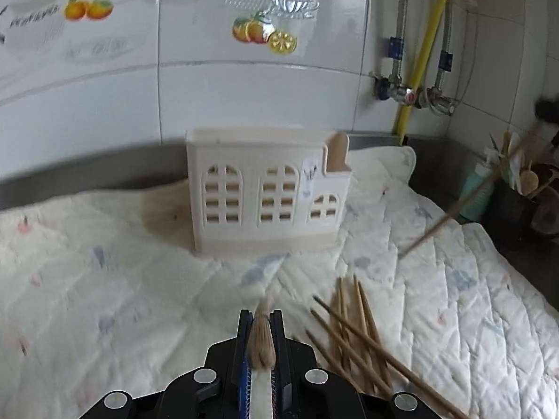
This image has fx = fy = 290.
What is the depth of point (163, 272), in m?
0.320
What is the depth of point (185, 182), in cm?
36.9
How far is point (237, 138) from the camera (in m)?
0.326
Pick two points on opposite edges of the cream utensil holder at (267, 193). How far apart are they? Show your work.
Physical size ≈ 15.4 cm
Edge pixels: (268, 127), (272, 253)
Apparent size = sqrt((272 - 268)^2 + (253 - 127)^2) = 126 px
